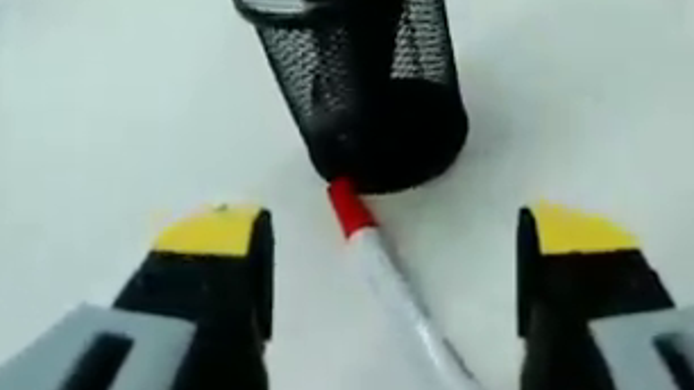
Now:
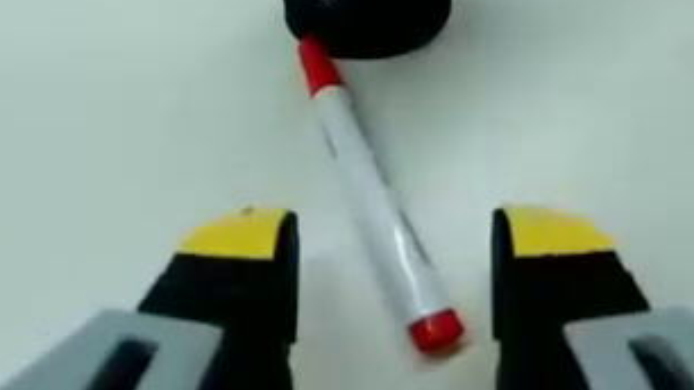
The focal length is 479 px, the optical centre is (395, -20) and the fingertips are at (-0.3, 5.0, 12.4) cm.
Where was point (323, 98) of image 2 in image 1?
[358, 240]
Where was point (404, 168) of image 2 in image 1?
[443, 296]
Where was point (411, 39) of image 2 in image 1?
[435, 164]
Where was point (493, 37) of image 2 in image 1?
[514, 143]
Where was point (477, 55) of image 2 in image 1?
[501, 165]
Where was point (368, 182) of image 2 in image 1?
[410, 316]
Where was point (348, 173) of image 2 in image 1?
[390, 308]
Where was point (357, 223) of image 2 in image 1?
[405, 351]
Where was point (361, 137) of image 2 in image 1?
[399, 273]
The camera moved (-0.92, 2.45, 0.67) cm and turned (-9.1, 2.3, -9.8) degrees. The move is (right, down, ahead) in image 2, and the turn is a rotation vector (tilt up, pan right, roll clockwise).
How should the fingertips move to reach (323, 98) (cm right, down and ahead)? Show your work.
Match in image 1: (358, 240)
Lens distortion: too large to triangulate
Depth ≈ 16.9 cm
Right of the camera = (x - centre x) · depth / focal length = (323 - 395) · 16.9 / 479 = -2.5 cm
Down from the camera = (y - centre y) · depth / focal length = (98 - (-20)) · 16.9 / 479 = 4.2 cm
Offset = (right, down, depth) - fingertips = (-2.5, 4.2, 16.9) - (-0.3, 5.0, 12.4) = (-2.2, -0.8, 4.5) cm
If I closed now, would that point be between the fingertips? no
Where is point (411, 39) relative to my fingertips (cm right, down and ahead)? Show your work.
Match in image 1: (435, 164)
Lens distortion: too large to triangulate
Depth ≈ 20.6 cm
Right of the camera = (x - centre x) · depth / focal length = (411 - 395) · 20.6 / 479 = 0.7 cm
Down from the camera = (y - centre y) · depth / focal length = (39 - (-20)) · 20.6 / 479 = 2.5 cm
Offset = (right, down, depth) - fingertips = (0.7, 2.5, 20.6) - (-0.3, 5.0, 12.4) = (1.0, -2.5, 8.2) cm
If I closed now, would that point be between the fingertips? no
